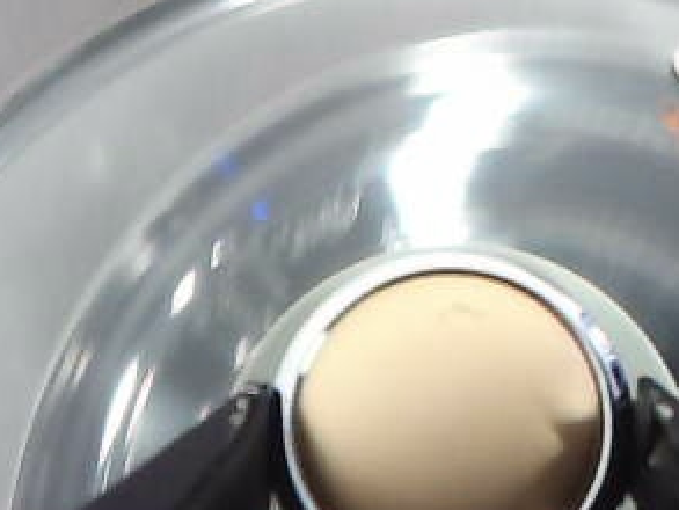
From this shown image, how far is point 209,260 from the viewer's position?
7.83 inches

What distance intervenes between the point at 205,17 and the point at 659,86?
85mm

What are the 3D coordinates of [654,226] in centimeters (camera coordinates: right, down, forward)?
(5.9, -0.5, 19.4)

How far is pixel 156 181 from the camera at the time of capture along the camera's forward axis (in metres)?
0.199

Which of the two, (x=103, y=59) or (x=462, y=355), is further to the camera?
(x=103, y=59)

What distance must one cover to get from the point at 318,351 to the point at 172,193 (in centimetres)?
8.4

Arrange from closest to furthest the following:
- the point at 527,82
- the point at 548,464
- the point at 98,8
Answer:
the point at 548,464 → the point at 527,82 → the point at 98,8

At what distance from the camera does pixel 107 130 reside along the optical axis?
7.76 inches

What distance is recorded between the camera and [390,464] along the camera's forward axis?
0.119 metres

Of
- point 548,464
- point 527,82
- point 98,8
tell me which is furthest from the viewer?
point 98,8

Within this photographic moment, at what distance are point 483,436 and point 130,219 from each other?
101 millimetres

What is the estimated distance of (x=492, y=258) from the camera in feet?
0.406

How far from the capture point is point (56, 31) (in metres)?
0.440

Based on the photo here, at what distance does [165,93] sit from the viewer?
19.8 centimetres

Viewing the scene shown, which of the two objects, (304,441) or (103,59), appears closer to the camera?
(304,441)

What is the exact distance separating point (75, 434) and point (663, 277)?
112mm

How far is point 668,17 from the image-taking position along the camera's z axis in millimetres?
187

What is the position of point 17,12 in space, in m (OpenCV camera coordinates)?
(-0.131, -0.100, 0.445)

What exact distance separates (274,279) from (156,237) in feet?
0.076

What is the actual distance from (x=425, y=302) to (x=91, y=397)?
0.096 meters

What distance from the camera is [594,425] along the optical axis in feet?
0.381

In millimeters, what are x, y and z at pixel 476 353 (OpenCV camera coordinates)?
(16, 11, 120)
